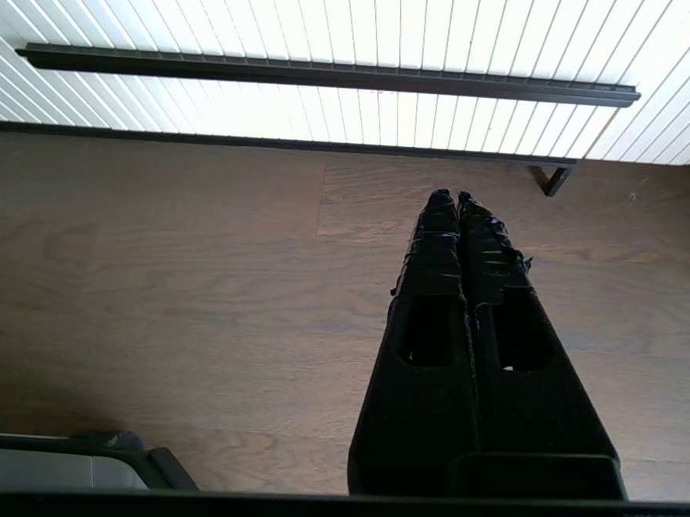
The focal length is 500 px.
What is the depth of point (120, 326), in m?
0.667
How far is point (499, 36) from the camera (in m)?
0.437
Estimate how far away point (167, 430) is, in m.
0.624
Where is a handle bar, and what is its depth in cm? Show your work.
Pixel: (330, 76)
Edge pixels: (17, 55), (640, 96)
Size in pixels = √((640 − 17)² + (96 − 55)²) = 624 px
Actual size ≈ 60.2 cm
Depth = focal length × actual size ÷ size in pixels = 500 × 60.2 ÷ 624 = 48.2 cm
